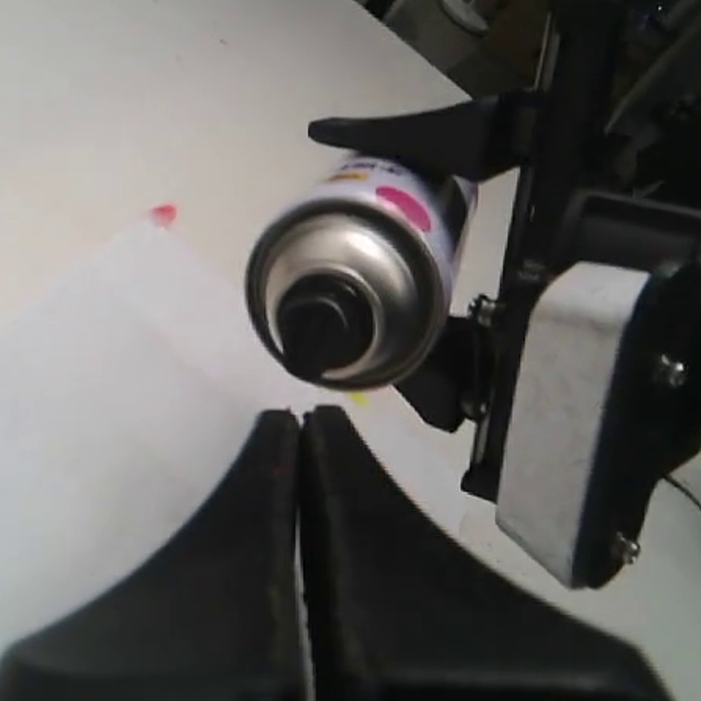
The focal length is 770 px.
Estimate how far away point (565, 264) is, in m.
0.221
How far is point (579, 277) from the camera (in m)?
0.179
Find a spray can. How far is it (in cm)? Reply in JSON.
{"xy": [352, 269], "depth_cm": 20.0}
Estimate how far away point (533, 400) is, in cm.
18.2
